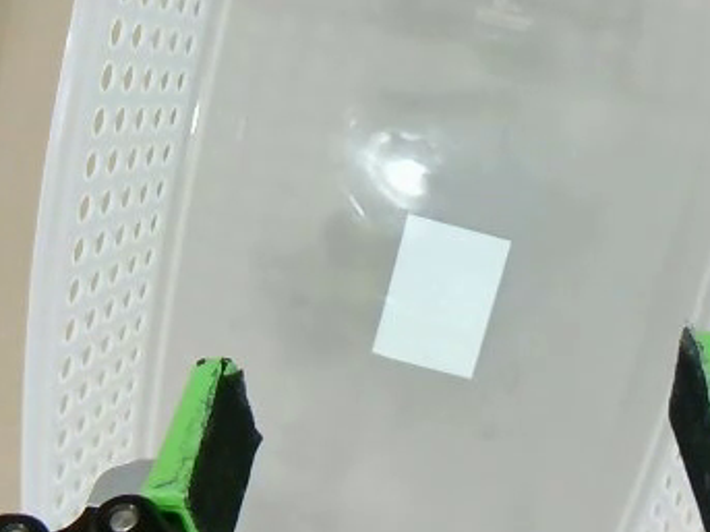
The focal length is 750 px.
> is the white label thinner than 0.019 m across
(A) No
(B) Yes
(A)
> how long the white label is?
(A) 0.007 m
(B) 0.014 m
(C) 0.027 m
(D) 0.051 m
(D)
